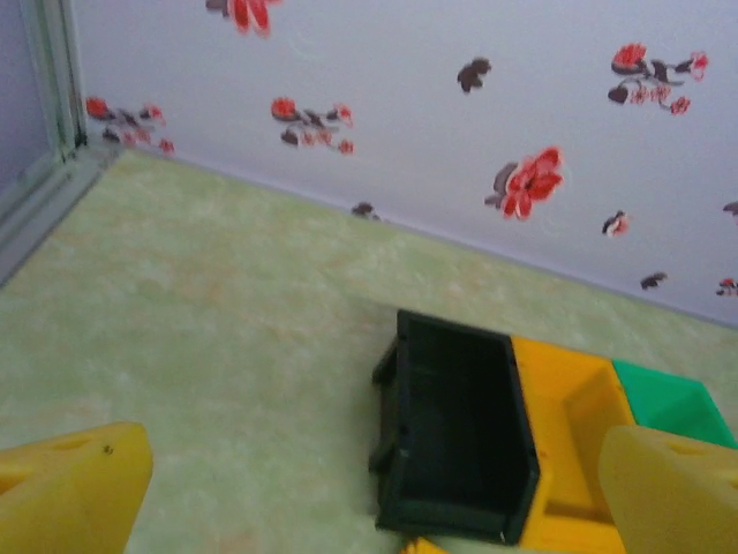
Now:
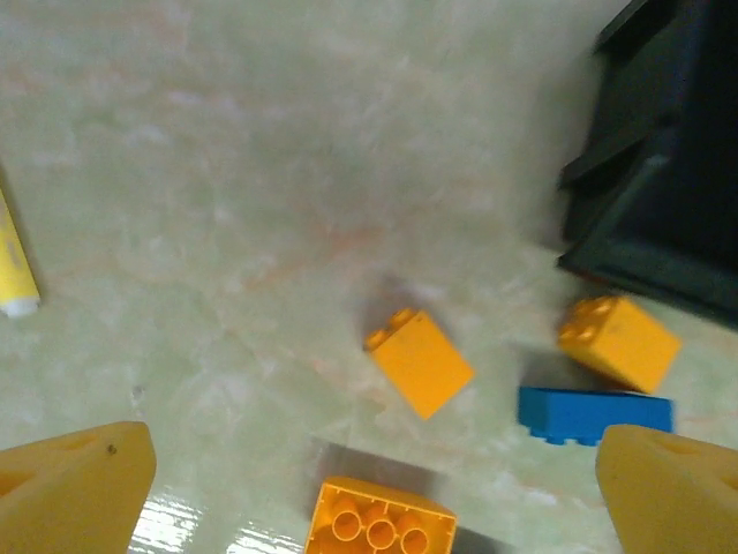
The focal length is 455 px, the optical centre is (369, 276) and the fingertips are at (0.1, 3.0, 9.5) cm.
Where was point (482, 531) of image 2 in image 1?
out of view
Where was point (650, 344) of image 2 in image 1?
out of view
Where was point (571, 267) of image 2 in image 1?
[385, 525]
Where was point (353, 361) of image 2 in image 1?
out of view
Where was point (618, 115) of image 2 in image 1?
[388, 424]
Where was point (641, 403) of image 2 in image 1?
out of view
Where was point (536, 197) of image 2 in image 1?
[357, 481]
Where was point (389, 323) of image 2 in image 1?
out of view
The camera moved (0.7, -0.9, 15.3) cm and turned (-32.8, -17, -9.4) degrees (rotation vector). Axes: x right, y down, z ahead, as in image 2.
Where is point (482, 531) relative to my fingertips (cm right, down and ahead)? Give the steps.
Same point in image 1: out of view, so can't triangulate
Depth ≈ 22.7 cm
Right of the camera ≈ 5.7 cm
Down from the camera ≈ 12.9 cm
Offset = (right, down, depth) - fingertips = (5.7, 12.9, 22.7) - (0.1, 3.0, 9.5) = (5.6, 9.9, 13.2) cm
Between the fingers? no
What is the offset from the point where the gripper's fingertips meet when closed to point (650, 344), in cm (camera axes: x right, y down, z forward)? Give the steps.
Same point in image 1: out of view, so can't triangulate
Depth ≈ 21.8 cm
Right of the camera ≈ 13.7 cm
Down from the camera ≈ 3.3 cm
Offset = (right, down, depth) - fingertips = (13.7, 3.3, 21.8) - (0.1, 3.0, 9.5) = (13.6, 0.3, 12.3) cm
Between the fingers? no
